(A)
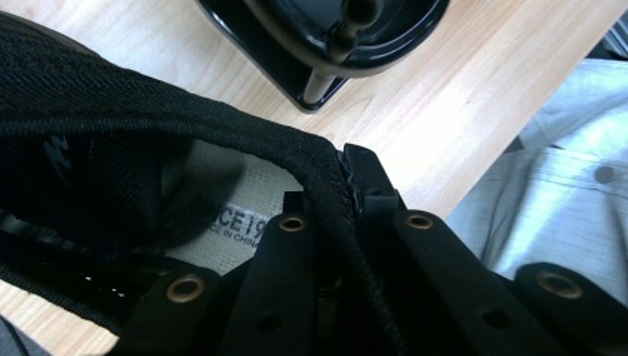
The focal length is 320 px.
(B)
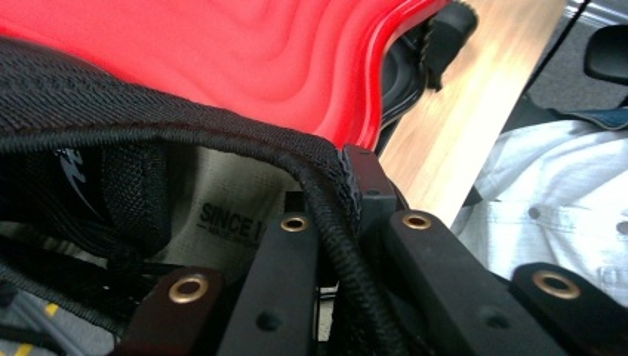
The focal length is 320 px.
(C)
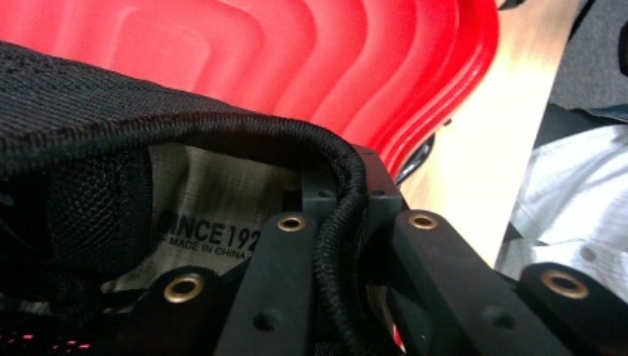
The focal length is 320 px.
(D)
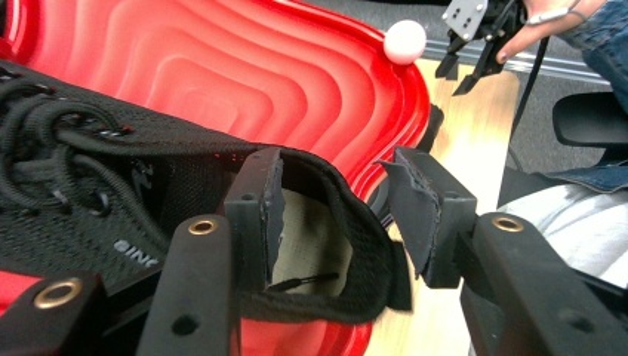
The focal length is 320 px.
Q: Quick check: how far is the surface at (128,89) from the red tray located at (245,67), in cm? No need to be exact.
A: 8 centimetres
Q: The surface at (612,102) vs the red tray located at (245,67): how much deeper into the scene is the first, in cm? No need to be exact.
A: 25 centimetres
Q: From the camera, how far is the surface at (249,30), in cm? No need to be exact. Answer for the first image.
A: 26 centimetres
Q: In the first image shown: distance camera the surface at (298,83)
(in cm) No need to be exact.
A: 26 centimetres
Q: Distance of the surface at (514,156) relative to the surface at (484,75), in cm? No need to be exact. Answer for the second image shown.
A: 14 centimetres
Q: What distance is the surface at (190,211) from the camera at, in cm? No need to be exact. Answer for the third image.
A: 14 centimetres
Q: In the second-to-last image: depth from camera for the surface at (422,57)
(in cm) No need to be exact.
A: 18 centimetres
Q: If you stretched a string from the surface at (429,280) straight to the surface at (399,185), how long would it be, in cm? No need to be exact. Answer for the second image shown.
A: 48 centimetres
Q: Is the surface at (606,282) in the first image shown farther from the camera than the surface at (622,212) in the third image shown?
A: No
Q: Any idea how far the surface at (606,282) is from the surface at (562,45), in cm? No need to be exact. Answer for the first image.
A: 22 centimetres
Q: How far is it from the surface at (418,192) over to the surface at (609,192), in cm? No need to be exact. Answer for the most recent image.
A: 55 centimetres
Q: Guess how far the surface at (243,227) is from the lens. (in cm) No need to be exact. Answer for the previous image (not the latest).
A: 13 centimetres
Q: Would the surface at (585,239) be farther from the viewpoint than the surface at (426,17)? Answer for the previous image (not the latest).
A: Yes
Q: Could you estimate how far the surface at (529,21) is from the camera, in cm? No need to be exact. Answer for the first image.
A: 31 centimetres
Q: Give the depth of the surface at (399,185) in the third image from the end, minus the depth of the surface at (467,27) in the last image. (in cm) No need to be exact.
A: 13 centimetres
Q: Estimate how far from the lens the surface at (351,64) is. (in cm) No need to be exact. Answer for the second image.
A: 25 centimetres
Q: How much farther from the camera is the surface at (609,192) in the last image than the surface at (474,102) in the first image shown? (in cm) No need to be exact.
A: 17 centimetres
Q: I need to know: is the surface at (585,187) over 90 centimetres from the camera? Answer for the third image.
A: No
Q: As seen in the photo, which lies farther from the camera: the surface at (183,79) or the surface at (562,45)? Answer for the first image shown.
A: The surface at (562,45)
